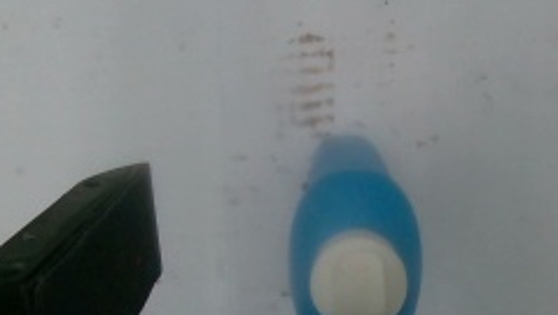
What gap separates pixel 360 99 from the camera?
354mm

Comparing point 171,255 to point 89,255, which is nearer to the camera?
point 89,255

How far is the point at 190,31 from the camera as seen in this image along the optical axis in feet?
1.18

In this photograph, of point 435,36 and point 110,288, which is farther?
point 435,36

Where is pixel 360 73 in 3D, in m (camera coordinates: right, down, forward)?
(0.058, -0.059, 0.353)

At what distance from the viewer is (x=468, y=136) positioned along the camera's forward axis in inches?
14.29

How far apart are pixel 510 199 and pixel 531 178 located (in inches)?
0.87

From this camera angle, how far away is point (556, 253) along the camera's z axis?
0.37 m

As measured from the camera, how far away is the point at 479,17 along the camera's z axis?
1.165 ft

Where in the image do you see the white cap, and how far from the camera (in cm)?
(358, 283), 16.7 cm

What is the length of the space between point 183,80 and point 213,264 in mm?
135

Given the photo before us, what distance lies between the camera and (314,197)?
8.02 inches

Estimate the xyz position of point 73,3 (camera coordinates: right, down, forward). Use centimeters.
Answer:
(-14.3, -10.8, 36.5)

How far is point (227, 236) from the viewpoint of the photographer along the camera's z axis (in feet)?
1.22

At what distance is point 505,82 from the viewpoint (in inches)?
14.09

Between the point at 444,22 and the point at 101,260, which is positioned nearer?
the point at 101,260

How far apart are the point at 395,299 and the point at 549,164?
256 millimetres

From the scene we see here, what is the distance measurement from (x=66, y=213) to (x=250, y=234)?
294 millimetres
